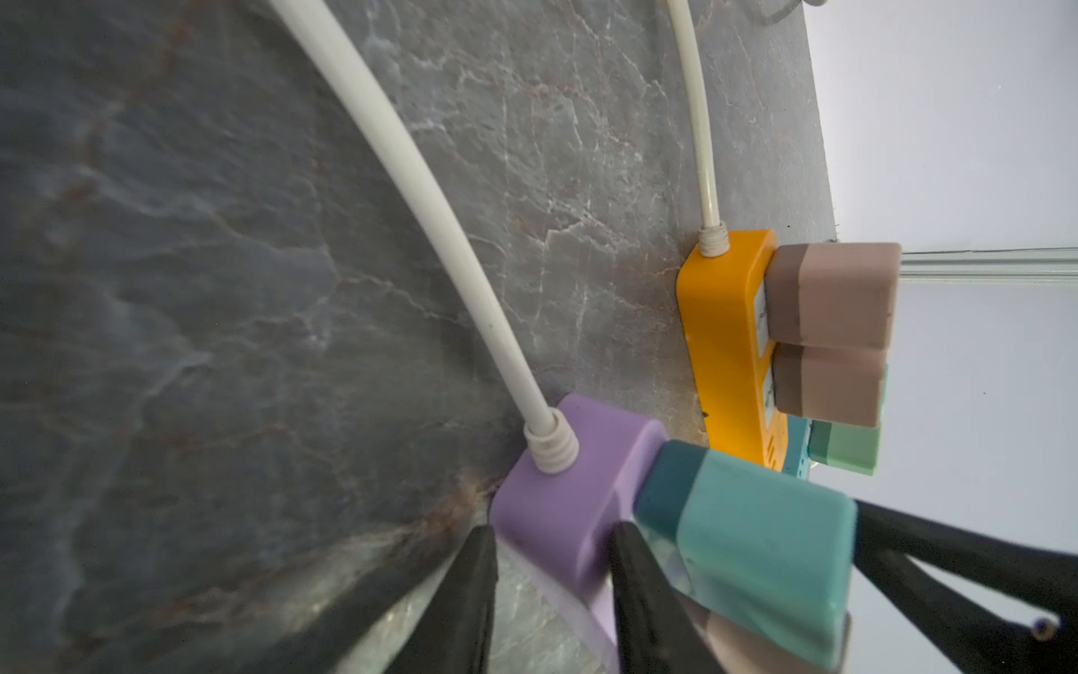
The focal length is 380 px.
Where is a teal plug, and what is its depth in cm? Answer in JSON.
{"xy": [758, 534], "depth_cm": 8.4}
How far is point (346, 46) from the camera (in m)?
0.063
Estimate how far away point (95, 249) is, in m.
0.051
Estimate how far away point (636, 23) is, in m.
0.136
